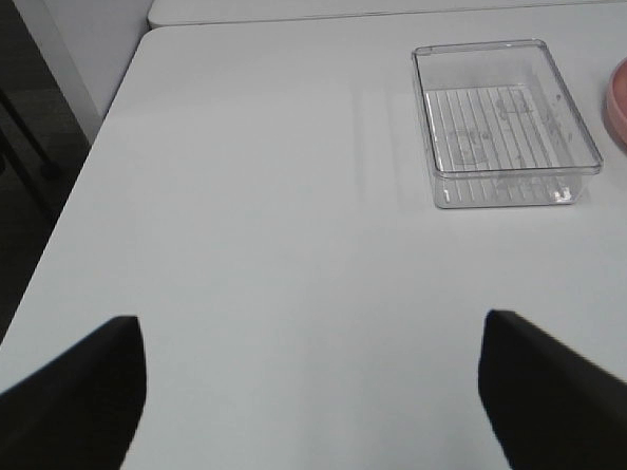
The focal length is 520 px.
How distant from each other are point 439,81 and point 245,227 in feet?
0.900

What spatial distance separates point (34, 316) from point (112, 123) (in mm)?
241

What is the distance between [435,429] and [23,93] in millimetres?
2094

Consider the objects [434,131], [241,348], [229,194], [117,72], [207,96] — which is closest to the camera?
[241,348]

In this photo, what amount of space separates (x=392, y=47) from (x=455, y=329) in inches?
14.99

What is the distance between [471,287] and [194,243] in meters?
0.236

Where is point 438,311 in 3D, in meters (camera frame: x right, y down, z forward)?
(0.096, 0.058, 0.403)

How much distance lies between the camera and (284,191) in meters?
0.491

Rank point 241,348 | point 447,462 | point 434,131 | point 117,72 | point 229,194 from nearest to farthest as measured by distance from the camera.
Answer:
1. point 447,462
2. point 241,348
3. point 229,194
4. point 434,131
5. point 117,72

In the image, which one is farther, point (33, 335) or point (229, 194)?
point (229, 194)

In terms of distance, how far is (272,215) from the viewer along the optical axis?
1.555ft

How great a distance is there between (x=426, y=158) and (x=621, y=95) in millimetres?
212

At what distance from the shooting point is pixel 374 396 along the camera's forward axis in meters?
0.365

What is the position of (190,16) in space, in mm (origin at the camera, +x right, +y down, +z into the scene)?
(-169, -300, 707)

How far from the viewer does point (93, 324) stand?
41.6cm

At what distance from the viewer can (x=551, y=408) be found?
0.093 meters

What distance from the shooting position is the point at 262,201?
0.486 meters

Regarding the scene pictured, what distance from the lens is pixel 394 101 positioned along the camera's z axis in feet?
1.851

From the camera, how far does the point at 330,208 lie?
475mm

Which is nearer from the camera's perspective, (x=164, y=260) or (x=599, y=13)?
(x=164, y=260)

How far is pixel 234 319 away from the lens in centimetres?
40.9

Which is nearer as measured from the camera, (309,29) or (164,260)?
(164,260)

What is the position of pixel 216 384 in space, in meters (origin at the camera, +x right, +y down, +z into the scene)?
(-0.069, 0.107, 0.377)
